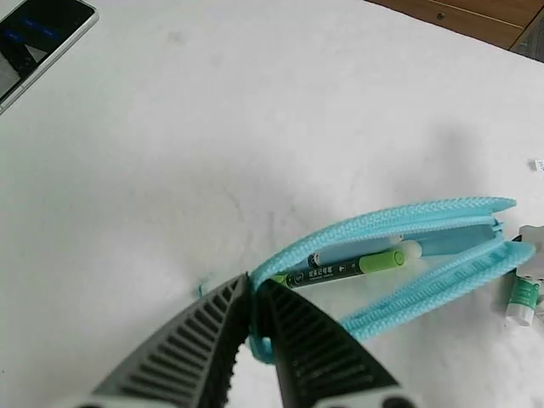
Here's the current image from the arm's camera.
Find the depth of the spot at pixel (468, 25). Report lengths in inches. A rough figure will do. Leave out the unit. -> 49
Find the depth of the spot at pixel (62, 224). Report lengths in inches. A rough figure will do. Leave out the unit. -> 14
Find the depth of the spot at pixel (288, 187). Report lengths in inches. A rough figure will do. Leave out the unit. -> 14
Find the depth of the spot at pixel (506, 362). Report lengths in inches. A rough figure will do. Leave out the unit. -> 12
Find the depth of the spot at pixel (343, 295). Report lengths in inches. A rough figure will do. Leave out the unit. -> 13
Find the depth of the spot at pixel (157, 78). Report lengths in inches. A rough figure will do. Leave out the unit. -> 16
